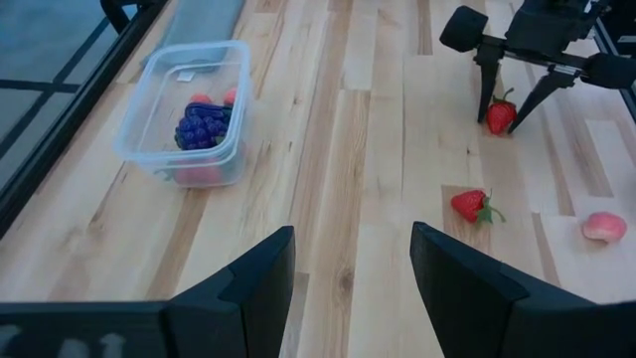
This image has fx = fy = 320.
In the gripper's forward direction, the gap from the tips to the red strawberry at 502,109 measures 28.9 cm.
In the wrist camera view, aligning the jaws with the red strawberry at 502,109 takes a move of 20.3 cm to the right and 0.7 cm up.
